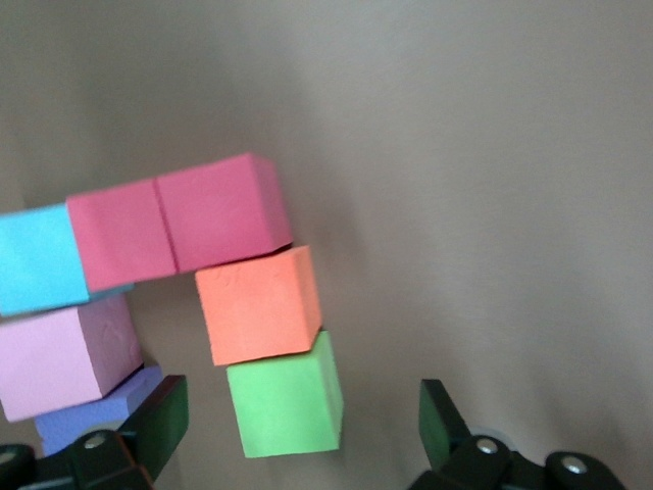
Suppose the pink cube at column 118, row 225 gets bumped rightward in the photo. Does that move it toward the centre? Yes
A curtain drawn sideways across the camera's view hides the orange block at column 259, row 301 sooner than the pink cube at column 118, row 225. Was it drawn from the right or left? Right
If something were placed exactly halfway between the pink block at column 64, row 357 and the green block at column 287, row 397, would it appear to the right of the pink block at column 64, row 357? Yes
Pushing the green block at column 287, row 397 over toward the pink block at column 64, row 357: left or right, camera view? Left
